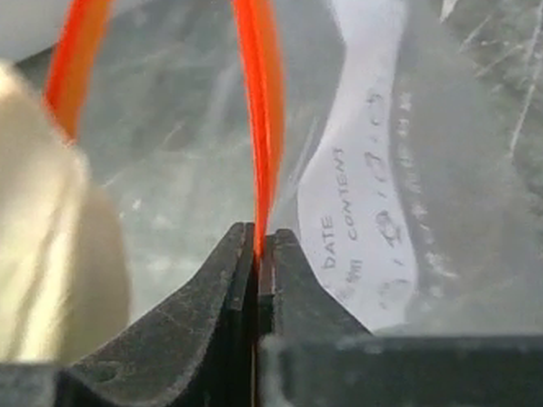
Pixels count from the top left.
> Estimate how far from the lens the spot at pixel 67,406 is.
approximately 3.6 cm
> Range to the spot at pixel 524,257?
approximately 39.5 cm
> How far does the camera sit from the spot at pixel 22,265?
approximately 11.1 cm
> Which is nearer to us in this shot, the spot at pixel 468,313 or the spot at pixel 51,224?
the spot at pixel 51,224
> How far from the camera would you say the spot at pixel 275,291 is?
approximately 10.6 cm
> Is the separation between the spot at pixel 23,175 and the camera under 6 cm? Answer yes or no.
no
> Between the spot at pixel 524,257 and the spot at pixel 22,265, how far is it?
approximately 33.6 cm
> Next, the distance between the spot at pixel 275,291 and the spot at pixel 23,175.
approximately 4.4 cm
